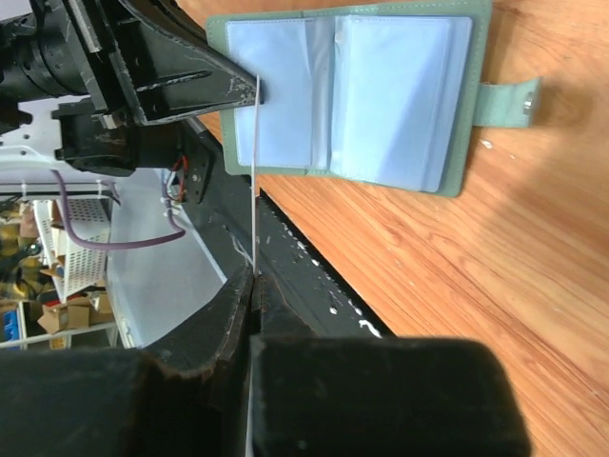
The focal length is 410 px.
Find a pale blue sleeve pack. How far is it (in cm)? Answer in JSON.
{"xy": [365, 69], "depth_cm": 23.2}
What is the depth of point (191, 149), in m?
0.520
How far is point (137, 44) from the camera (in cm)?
24.8
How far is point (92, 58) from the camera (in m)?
0.241
